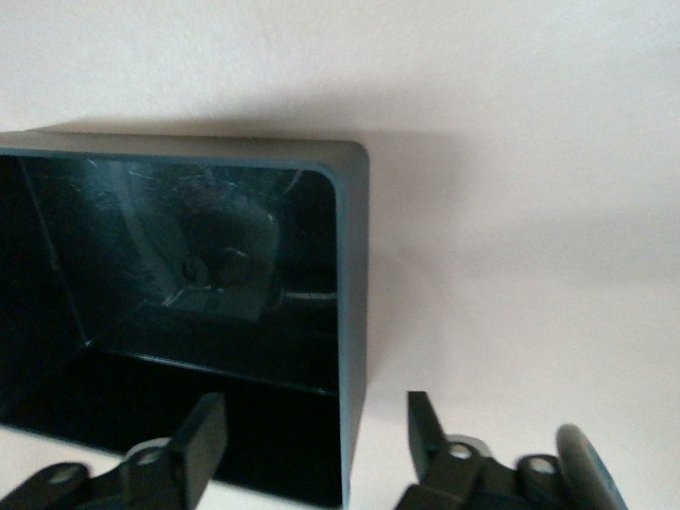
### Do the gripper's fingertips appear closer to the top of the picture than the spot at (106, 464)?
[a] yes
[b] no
a

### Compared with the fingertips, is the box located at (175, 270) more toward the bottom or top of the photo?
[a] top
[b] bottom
a

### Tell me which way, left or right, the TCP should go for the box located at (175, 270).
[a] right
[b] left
b

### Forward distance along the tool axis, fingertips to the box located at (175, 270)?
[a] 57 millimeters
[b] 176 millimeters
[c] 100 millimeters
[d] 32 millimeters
b

